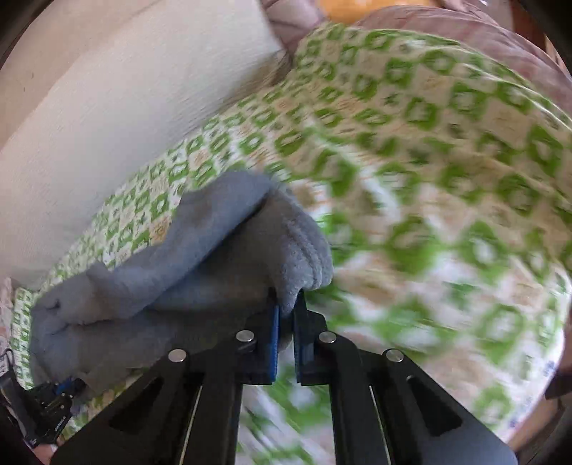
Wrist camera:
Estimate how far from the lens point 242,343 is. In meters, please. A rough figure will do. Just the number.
0.07

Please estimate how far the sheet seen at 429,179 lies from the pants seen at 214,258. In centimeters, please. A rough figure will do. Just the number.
19

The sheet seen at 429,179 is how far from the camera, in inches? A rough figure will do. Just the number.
6

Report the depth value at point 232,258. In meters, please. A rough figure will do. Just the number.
0.15

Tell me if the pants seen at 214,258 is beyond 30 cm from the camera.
nope

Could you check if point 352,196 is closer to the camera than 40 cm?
yep

